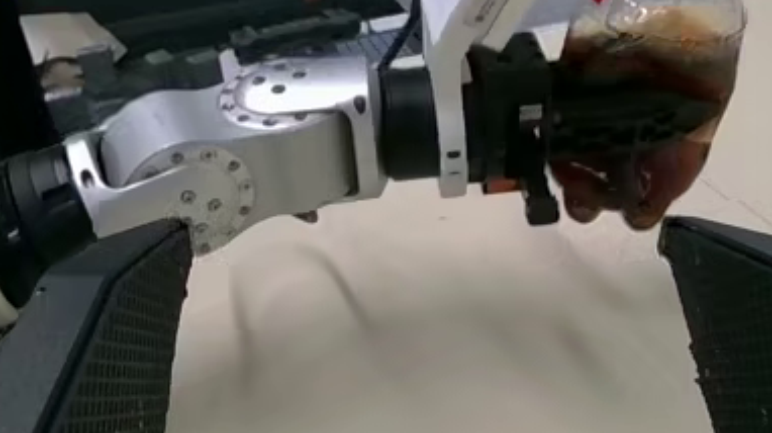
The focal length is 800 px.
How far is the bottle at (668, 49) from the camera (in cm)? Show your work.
Real size ≈ 6.1 cm
Edges: (568, 33), (735, 61)
Size in the image = sqrt((735 - 568)^2 + (61 - 33)^2) = 169 px
Depth = focal length * real size / size in the image = 800 * 6.1 / 169 = 28.9 cm
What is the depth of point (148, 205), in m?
0.300
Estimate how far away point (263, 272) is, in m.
0.450
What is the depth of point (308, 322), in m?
0.408
